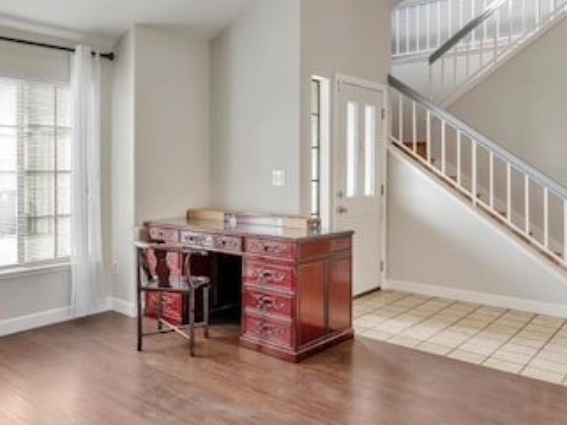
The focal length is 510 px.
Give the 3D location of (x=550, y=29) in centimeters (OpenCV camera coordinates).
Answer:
(290, -208, 616)

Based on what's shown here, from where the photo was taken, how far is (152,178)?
15.3ft

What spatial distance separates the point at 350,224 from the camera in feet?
17.6

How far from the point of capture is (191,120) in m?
4.97

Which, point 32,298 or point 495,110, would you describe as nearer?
point 32,298

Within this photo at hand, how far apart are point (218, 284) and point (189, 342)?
3.17 feet

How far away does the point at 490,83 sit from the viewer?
654cm

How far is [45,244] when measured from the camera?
14.3ft

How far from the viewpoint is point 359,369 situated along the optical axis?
12.2ft

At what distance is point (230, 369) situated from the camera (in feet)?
11.8

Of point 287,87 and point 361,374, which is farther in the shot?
point 287,87

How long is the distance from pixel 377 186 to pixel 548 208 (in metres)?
1.96

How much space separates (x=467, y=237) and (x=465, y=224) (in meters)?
0.12

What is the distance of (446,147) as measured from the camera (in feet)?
21.4

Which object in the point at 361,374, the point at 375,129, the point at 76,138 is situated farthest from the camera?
the point at 375,129

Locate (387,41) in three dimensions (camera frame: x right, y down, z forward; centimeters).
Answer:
(113, -195, 592)

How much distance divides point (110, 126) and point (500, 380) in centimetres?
373

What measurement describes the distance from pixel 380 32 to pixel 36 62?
368cm

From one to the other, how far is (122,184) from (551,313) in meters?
4.11

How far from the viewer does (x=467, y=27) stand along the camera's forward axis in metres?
6.84

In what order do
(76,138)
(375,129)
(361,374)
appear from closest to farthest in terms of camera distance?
(361,374), (76,138), (375,129)

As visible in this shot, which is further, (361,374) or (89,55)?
(89,55)

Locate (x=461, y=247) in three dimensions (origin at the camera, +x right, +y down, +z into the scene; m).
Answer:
(1.74, 0.33, 5.60)
